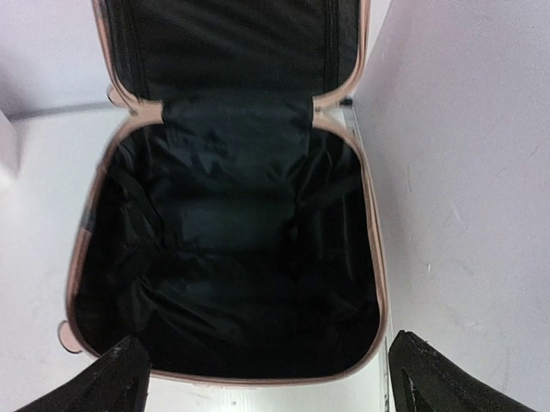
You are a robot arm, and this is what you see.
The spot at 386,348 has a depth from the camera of 411 mm.
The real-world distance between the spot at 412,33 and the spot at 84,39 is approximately 637 mm.
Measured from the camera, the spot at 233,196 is 495 mm away.
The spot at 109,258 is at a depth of 407 mm.
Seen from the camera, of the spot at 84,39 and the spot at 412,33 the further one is the spot at 84,39.
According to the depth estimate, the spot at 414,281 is 392 mm from the camera.
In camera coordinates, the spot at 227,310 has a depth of 411 mm.
